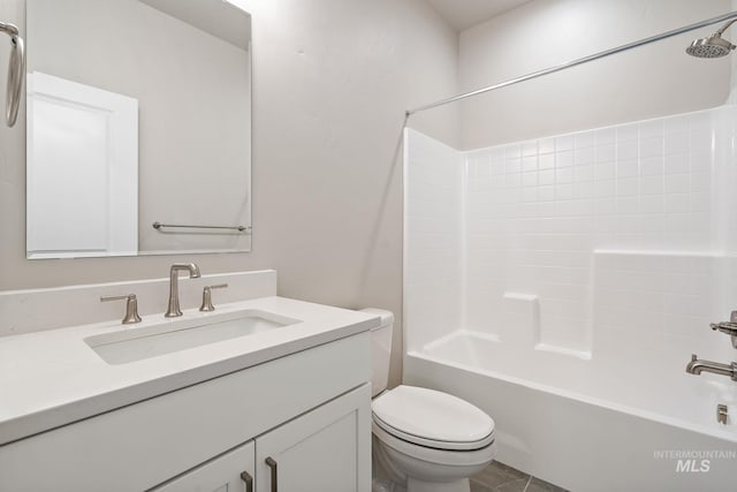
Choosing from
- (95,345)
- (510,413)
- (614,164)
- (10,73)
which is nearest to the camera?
(10,73)

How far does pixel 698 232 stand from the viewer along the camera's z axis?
1.81 m

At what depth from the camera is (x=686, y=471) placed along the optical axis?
122 cm

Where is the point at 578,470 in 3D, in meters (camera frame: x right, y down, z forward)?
(0.87, 0.93, 1.44)

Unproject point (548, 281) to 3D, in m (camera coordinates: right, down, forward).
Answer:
(1.16, 0.23, 2.25)

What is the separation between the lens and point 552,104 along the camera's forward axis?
2.31m

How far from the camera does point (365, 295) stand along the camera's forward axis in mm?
1785

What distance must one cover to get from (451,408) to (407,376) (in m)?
0.58

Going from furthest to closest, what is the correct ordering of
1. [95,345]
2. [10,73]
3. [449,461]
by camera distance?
1. [449,461]
2. [95,345]
3. [10,73]

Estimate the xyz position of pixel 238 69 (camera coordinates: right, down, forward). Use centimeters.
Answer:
(-46, -63, 124)

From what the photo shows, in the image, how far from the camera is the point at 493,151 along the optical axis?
2488 millimetres

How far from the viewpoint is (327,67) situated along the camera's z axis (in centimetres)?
156

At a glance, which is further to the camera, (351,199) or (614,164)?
(614,164)

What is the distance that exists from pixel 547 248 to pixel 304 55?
1.83m

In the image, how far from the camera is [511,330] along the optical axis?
231 centimetres

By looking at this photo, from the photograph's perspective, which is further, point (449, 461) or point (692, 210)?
point (692, 210)

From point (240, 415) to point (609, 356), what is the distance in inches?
83.5

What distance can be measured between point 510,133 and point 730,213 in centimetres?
125

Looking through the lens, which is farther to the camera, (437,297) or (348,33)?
(437,297)

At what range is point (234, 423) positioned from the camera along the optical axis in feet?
2.20

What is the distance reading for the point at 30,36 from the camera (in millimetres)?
842

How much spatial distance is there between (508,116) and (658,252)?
1260 mm

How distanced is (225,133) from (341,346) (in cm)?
84
